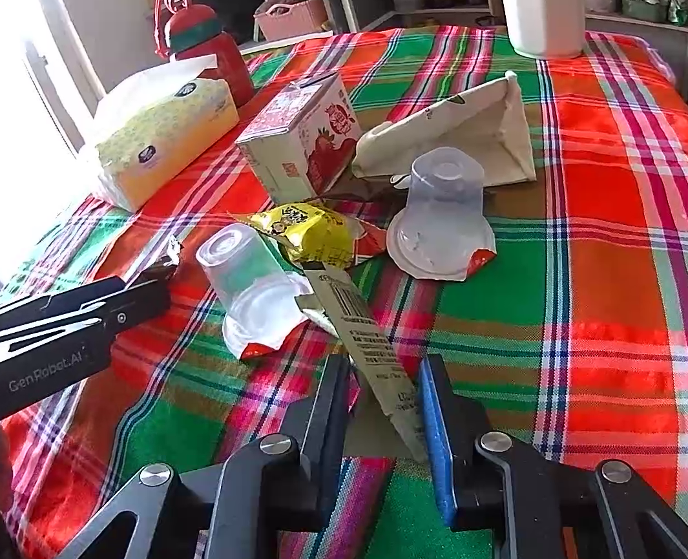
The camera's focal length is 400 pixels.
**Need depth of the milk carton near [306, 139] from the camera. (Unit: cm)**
About 19.7 cm.

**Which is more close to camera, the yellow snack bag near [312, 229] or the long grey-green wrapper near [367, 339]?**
The long grey-green wrapper.

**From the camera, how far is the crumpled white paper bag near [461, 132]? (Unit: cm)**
About 17.5 cm.

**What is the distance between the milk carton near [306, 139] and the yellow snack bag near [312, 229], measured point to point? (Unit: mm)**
About 67 mm.

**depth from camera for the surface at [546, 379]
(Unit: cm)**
About 11.9 cm.

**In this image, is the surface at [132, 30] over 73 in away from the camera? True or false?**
False.

